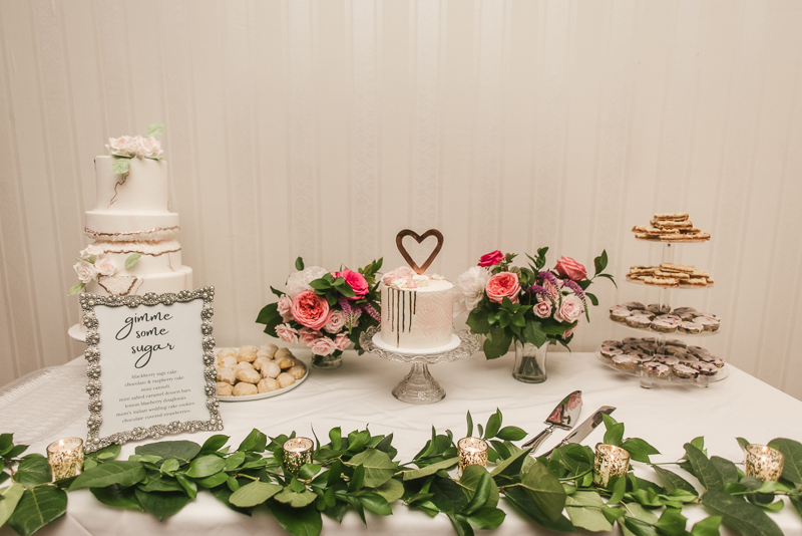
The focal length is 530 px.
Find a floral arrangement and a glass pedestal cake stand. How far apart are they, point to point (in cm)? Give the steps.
Floral arrangement: pixel (526, 300), depth ≈ 128.0 cm
Glass pedestal cake stand: pixel (421, 363), depth ≈ 116.9 cm
Offset across the image ≈ 28.9 cm
Depth offset = 128.0 - 116.9 = 11.1 cm
Straight-line distance = √(offset across the image² + depth offset²) = √(28.9² + 11.1²) = 31.0 cm
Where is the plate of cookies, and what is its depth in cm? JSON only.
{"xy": [257, 372], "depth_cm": 122.5}
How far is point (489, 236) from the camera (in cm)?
152.3
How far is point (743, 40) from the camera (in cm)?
144.6
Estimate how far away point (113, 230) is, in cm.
119.7
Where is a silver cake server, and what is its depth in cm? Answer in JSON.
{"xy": [584, 428], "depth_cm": 104.4}
